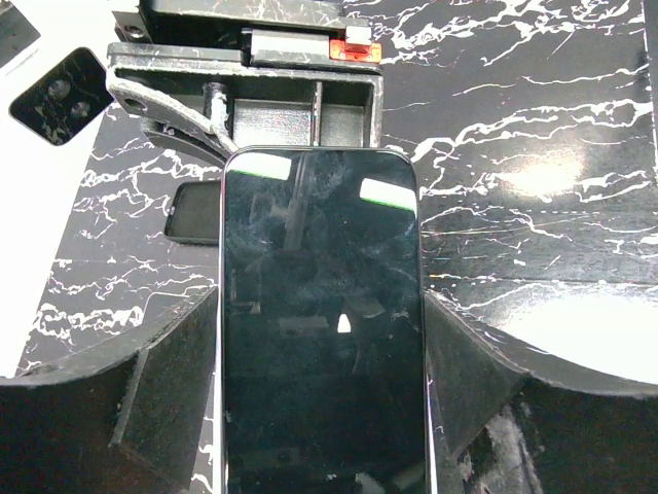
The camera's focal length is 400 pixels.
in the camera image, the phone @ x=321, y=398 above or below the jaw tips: below
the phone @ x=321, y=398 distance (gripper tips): 35 mm
